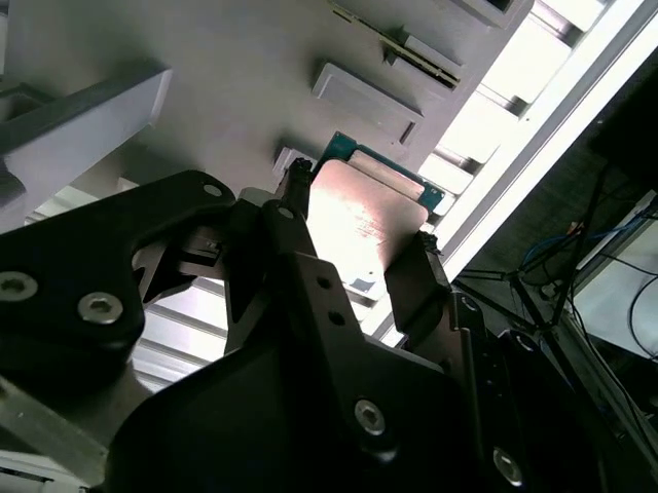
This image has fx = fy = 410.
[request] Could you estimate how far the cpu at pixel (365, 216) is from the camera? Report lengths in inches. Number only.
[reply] 5.8
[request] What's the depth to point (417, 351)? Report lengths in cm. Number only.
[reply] 11.7
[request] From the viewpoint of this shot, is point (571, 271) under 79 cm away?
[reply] No
